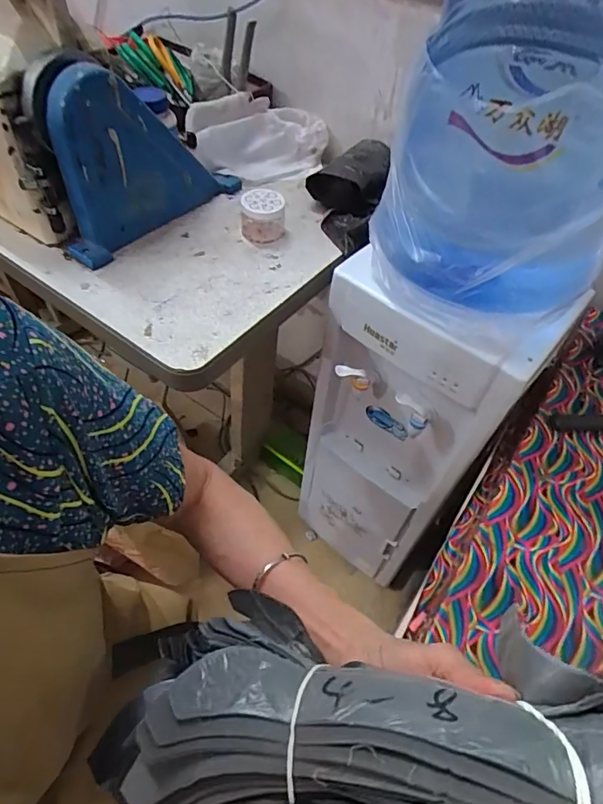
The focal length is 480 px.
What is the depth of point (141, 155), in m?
0.618
